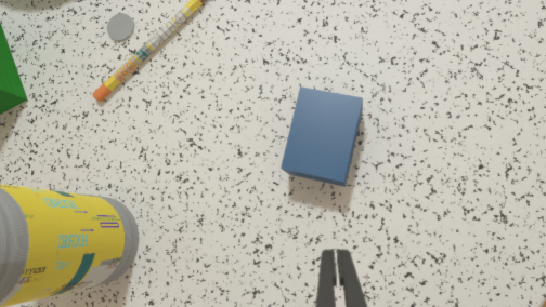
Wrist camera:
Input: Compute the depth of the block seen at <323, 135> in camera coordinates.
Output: 20.4 centimeters.
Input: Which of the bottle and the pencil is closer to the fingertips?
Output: The bottle.
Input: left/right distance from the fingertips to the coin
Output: Left 13.0 centimeters.
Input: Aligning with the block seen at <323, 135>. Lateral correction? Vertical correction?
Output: Left 0.2 centimeters, up 1.8 centimeters.
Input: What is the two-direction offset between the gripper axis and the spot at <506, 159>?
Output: Right 9.7 centimeters, up 0.3 centimeters.
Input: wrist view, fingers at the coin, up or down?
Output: Up.
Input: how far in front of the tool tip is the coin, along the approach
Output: 15.2 centimeters.
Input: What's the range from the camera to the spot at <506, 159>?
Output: 21.4 centimeters.
